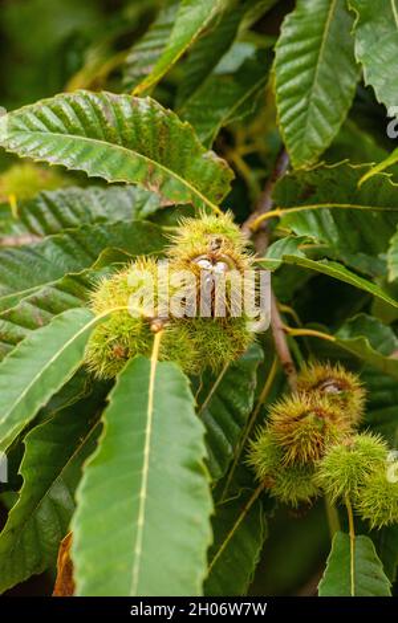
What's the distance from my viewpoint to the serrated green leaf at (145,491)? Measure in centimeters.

69.5 cm

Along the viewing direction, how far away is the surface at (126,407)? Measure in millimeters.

733 mm

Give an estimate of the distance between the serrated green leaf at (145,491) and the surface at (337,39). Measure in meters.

0.435 m

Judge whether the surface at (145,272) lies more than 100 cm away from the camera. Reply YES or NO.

NO

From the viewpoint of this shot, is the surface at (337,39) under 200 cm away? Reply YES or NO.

YES

